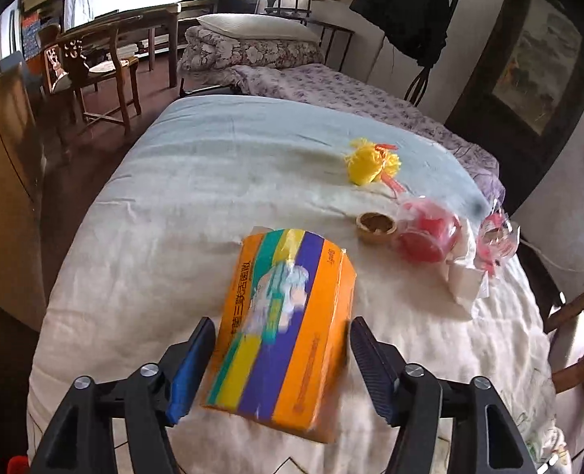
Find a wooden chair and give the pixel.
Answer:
(97, 72)

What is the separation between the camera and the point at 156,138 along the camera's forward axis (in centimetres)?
22.0

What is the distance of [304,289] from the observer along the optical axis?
10.1 centimetres

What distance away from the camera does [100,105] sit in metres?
1.295

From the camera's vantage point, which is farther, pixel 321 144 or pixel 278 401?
pixel 321 144

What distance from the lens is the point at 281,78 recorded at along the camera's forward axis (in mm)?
975

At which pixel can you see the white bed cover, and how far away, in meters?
(141, 246), 0.141 meters

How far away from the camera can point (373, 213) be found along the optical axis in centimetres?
19.1

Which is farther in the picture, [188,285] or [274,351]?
[188,285]

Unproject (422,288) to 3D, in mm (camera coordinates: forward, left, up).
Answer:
(164, -98, -37)

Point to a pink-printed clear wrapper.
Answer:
[497, 238]

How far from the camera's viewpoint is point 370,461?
8.6 centimetres

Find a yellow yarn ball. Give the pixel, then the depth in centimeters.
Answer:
(367,165), 20.5 centimeters

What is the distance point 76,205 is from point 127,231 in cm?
99.3

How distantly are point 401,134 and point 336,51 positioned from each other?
166.8 centimetres

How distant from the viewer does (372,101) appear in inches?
40.73

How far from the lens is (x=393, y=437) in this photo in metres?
0.096

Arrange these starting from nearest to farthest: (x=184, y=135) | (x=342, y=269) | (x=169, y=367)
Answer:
(x=169, y=367) < (x=342, y=269) < (x=184, y=135)

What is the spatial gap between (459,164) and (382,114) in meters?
0.751

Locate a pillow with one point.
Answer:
[254,28]

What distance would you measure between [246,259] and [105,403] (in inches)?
3.59

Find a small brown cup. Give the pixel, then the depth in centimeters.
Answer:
(376, 227), 18.0 centimeters

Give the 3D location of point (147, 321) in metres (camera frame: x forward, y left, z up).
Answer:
(0.113, 0.079, -0.045)
